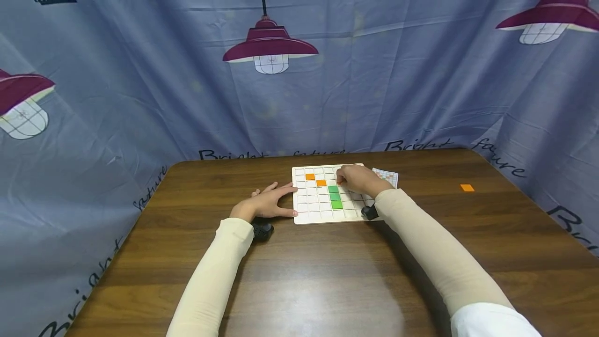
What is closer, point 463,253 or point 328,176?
point 463,253

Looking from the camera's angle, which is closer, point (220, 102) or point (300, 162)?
point (220, 102)

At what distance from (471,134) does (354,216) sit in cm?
49.0

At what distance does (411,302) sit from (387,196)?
0.680 feet

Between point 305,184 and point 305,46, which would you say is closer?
point 305,46

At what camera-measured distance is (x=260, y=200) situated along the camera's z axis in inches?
19.80

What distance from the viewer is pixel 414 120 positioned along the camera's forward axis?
659mm

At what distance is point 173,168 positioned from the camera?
72.1 centimetres

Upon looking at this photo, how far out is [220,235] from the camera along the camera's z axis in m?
0.43

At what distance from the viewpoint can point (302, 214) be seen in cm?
55.1

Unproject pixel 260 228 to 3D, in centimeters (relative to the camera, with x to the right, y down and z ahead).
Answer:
(-7.5, 14.5, 48.4)

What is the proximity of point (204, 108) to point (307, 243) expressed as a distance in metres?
0.46

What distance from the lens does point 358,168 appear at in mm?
535

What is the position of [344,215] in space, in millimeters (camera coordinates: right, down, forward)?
(123, 129, 541)

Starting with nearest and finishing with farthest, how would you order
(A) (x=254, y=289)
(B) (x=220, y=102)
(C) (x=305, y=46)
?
(A) (x=254, y=289)
(C) (x=305, y=46)
(B) (x=220, y=102)

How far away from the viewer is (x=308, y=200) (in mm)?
584

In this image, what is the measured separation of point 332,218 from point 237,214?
22.8cm

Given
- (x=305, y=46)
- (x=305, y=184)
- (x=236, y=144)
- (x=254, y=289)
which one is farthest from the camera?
(x=236, y=144)

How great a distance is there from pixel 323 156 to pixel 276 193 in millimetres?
263

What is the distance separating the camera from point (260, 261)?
0.46 meters

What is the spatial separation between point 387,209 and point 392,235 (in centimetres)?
11.6

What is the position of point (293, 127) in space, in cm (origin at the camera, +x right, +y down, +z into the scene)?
(-0.3, -13.4, 64.5)

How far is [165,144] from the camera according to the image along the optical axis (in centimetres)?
66.1
